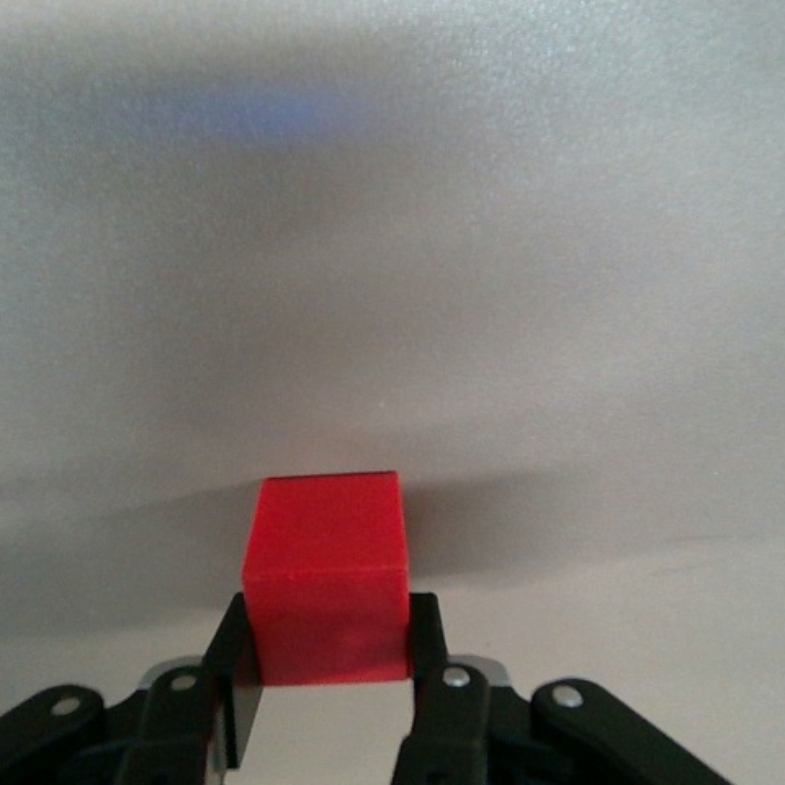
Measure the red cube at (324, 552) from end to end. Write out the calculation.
Actual size ≈ 4.7 cm
Endpoints: (321, 477), (330, 683)
Size in pixels = √((330 − 321)² + (683 − 477)²) = 206 px
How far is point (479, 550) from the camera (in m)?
0.176
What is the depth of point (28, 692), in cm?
19.6
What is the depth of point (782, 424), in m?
0.161
